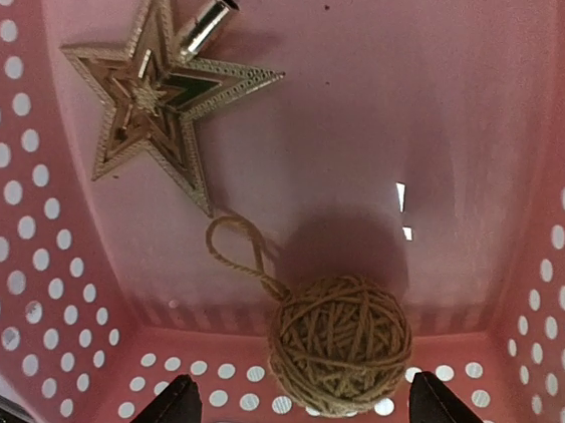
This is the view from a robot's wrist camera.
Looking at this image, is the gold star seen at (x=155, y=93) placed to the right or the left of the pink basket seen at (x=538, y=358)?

Left

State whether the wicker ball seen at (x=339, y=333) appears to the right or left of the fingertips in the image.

Right

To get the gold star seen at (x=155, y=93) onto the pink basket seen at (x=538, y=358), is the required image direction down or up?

Down

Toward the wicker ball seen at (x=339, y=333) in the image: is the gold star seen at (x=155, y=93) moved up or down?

Down

